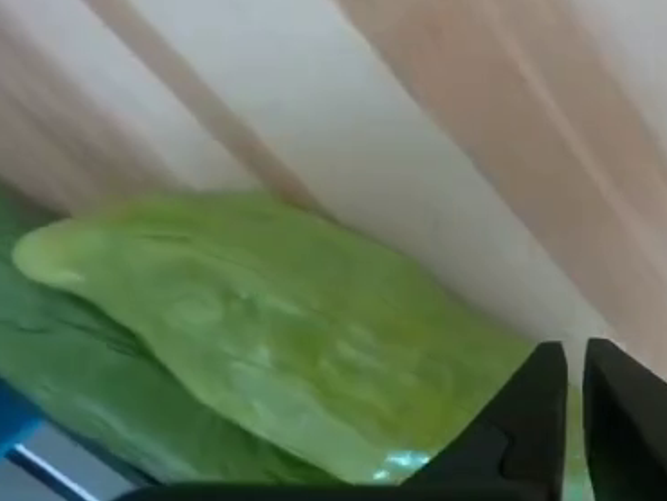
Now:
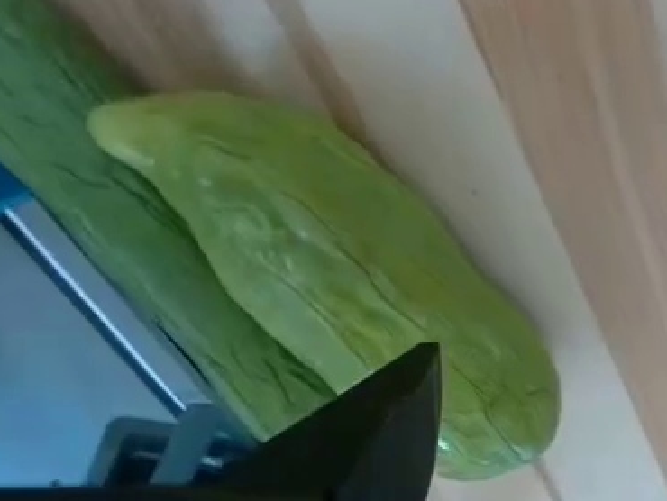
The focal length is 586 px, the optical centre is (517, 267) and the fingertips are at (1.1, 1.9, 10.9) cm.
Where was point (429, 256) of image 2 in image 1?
[408, 297]
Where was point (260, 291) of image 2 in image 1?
[229, 383]
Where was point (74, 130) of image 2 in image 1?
[6, 277]
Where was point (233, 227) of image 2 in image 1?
[183, 318]
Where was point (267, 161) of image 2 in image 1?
[207, 237]
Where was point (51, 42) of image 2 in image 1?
out of view
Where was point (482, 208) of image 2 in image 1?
[452, 239]
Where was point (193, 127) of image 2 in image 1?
[121, 225]
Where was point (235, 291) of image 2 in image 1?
[204, 394]
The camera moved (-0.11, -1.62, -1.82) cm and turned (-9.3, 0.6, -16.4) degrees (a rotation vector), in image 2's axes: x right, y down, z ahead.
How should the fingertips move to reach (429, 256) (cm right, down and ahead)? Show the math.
In image 1: (408, 297)
Lens distortion: small
Without the rotation = (408, 297) rotated by (9.3, -0.6, 16.4) degrees = (410, 169)
Shift in y = 169 - 256 = -87 px
Pixels from centre = 169 - 267 = -98 px
Depth = (focal length * move down - pixels from centre * move ahead) / shift = (586 * (-1.62) - (-98) * (-1.82)) / (-87) = (-949.32 - 178.36) / (-87) = -1127.68 / (-87) = 13.0 cm
Right of the camera = (x - centre x) * depth / focal length = (429 - 517) * 13.0 / 586 = -2.0 cm
Down from the camera = (y - centre y) * depth / focal length = (256 - 267) * 13.0 / 586 = -0.2 cm
Offset = (right, down, depth) - fingertips = (-2.0, -0.2, 13.0) - (1.1, 1.9, 10.9) = (-3.1, -2.1, 2.1) cm
Between the fingers? no
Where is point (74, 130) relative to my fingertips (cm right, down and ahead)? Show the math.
In image 1: (6, 277)
Lens distortion: small
Without the rotation = (6, 277) rotated by (9.3, -0.6, 16.4) degrees = (11, 30)
Shift in y = 30 - 130 = -100 px
Pixels from centre = 30 - 267 = -237 px
Depth = (focal length * move down - pixels from centre * move ahead) / shift = (586 * (-1.62) - (-237) * (-1.82)) / (-100) = (-949.32 - 431.34) / (-100) = -1380.66 / (-100) = 13.8 cm
Right of the camera ~ -10.6 cm
Down from the camera ~ -3.3 cm
Offset = (right, down, depth) - fingertips = (-10.6, -3.3, 13.8) - (1.1, 1.9, 10.9) = (-11.7, -5.2, 2.9) cm
Between the fingers? no
